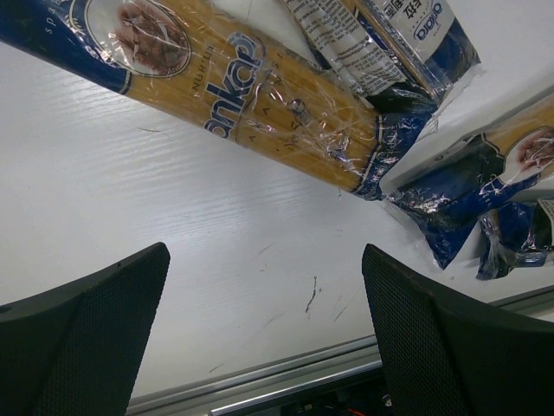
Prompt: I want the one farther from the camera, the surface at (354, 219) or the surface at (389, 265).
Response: the surface at (354, 219)

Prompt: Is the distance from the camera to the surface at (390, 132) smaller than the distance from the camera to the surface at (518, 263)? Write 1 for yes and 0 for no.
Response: 1

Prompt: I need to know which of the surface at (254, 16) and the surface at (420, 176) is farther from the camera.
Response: the surface at (420, 176)

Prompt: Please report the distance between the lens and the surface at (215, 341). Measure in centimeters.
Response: 31.8 cm

